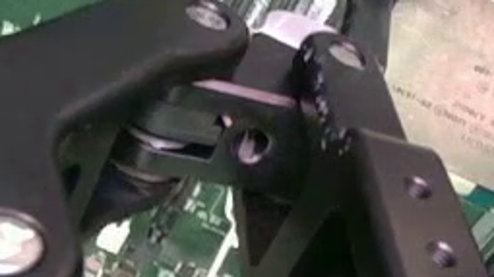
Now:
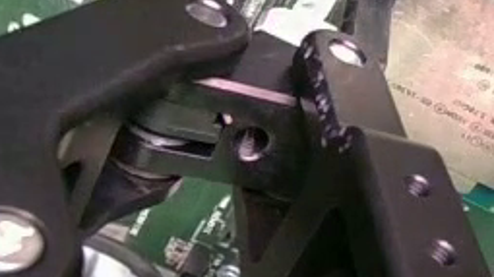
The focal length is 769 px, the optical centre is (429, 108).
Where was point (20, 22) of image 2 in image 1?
out of view
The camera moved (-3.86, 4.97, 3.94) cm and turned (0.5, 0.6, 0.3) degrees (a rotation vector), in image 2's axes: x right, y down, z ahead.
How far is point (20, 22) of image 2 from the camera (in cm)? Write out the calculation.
In image 1: out of view, so can't triangulate
Depth by eye ≈ 18.7 cm
